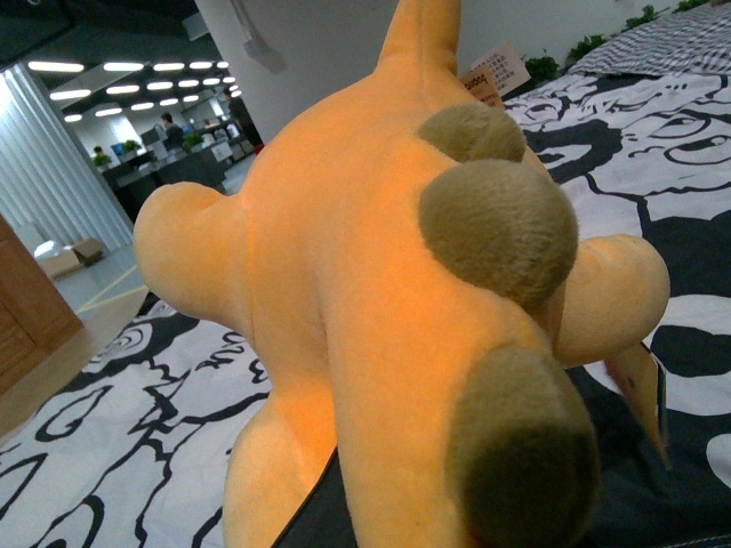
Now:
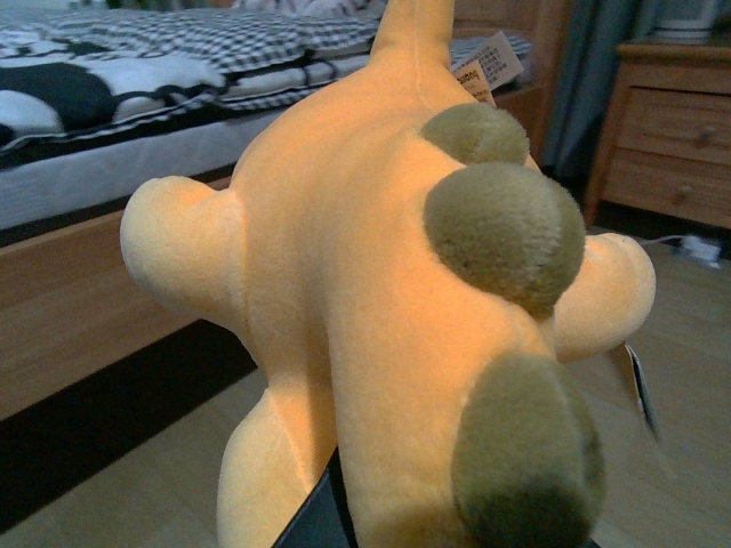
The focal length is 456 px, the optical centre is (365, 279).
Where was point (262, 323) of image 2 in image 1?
moved
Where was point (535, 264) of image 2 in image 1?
moved
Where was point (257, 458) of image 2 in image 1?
moved
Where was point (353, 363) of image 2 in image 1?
moved
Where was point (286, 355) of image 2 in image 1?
moved
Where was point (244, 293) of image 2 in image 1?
moved
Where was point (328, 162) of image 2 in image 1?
moved
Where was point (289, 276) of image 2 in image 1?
moved
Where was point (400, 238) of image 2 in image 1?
moved
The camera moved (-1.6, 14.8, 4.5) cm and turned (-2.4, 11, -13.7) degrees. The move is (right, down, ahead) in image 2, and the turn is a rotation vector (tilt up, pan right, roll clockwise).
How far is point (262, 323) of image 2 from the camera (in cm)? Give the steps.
Same point in image 1: it moved, so can't triangulate
Depth by eye ≈ 11.3 cm
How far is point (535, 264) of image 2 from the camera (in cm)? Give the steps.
Same point in image 1: it moved, so can't triangulate
Depth by eye ≈ 5.5 cm
